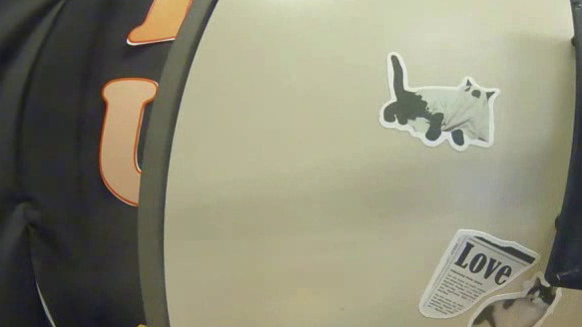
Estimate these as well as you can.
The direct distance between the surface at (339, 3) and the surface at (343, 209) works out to 10 cm.
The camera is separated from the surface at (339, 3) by 13 cm.
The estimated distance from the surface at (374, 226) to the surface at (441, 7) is 12 cm.
